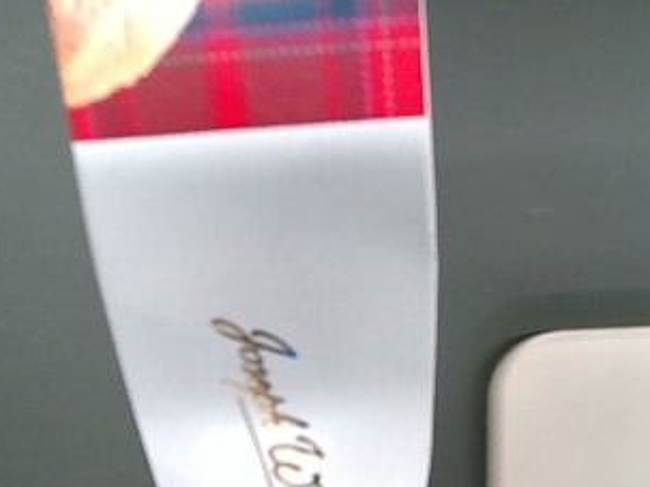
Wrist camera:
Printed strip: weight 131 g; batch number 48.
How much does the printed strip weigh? 131 g
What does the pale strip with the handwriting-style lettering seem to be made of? It seems to be made of smooth, slightly glossy paper or card.
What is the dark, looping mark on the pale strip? Cursive writing, like a signature
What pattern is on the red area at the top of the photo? Plaid
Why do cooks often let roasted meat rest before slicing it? Resting helps the meat hold on to its juices when it is cut.
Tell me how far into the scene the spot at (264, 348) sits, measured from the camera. The camera is 9.5 cm from the spot at (264, 348).
